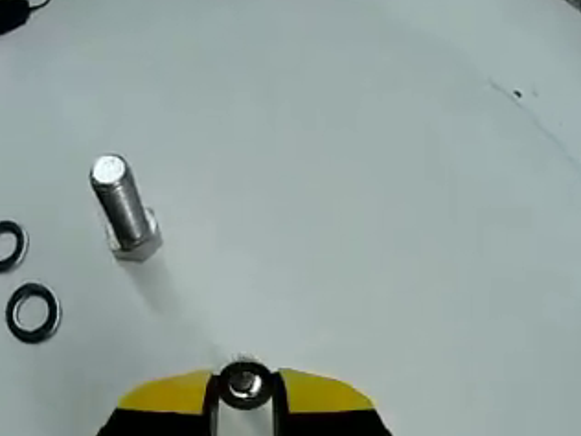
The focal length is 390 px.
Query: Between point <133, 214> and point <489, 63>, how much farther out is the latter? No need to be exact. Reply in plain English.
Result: Around 0.20 m deeper.
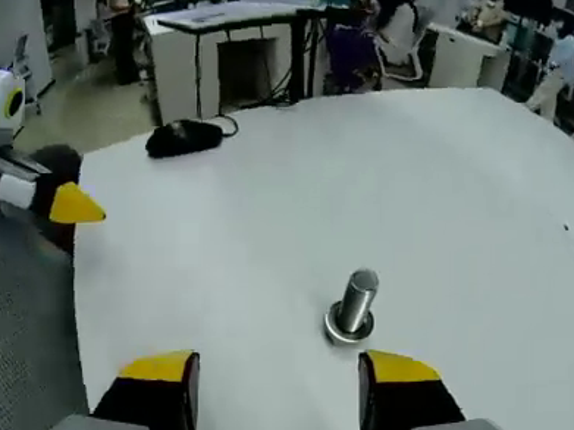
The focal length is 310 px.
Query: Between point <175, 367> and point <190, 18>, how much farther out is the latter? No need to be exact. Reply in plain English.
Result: Around 0.43 m deeper.
